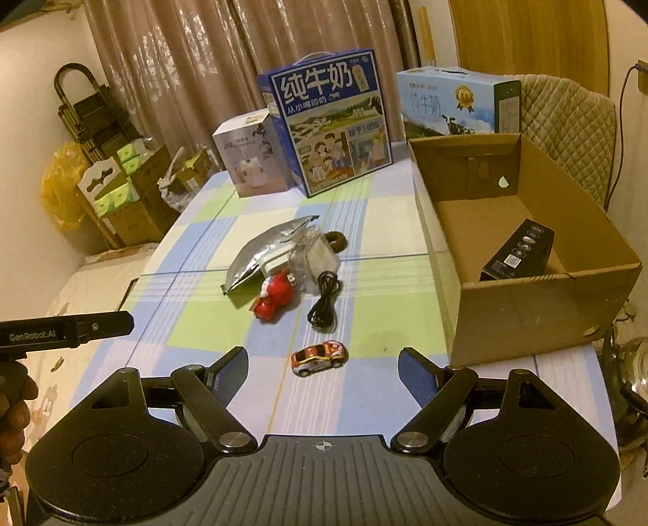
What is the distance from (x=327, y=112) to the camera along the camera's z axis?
0.536 meters

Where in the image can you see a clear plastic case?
[313,259]

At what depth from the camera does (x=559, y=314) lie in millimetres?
228

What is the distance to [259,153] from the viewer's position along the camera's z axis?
626mm

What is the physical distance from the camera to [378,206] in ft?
1.851

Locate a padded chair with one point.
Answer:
[567, 121]

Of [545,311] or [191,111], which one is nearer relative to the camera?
[545,311]

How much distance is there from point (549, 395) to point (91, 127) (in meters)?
2.231

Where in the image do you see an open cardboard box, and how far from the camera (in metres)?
(525, 310), 0.229 metres

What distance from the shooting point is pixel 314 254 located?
433 millimetres

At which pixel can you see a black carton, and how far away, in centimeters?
(518, 251), 29.2 centimeters

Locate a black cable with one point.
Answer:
(325,301)

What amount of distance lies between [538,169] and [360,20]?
4.275 feet

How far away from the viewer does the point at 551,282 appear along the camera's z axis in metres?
0.202

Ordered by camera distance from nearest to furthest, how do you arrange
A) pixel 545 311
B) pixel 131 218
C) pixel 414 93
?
pixel 545 311, pixel 414 93, pixel 131 218

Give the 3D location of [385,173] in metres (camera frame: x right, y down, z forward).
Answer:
(0.142, -0.244, 0.649)

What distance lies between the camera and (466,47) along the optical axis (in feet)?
1.713

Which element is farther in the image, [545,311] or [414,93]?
[414,93]

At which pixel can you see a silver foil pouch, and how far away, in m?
(261, 250), 0.464 m

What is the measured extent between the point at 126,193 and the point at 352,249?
45.23 inches

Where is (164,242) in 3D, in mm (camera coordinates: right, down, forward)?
(-397, -98, 685)

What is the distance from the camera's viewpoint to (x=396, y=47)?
1109 mm

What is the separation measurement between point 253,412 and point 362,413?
0.128 m
